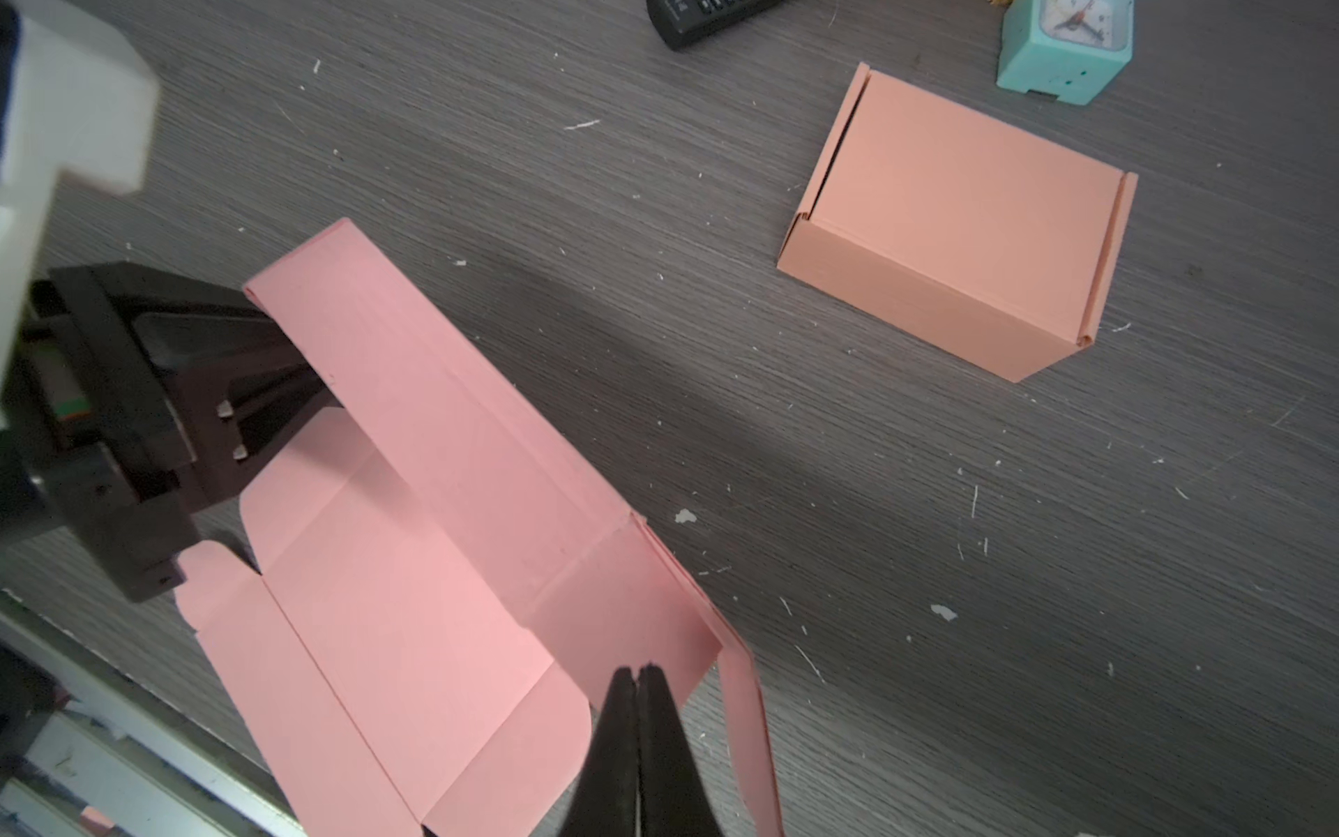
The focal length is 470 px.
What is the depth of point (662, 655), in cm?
11.1
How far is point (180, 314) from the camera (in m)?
0.154
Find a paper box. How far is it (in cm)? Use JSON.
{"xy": [429, 632], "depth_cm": 22.9}
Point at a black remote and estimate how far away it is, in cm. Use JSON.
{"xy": [681, 30], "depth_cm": 29.3}
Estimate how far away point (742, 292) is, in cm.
27.6
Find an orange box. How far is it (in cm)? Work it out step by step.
Location: (959, 224)
Opposite edges: (815, 171), (1108, 292)
Apparent size = √((1108 - 815)² + (292 - 171)²) = 317 px
True size ≈ 15.2 cm
Depth = focal length × true size / apparent size = 470 × 15.2 / 317 = 22.5 cm
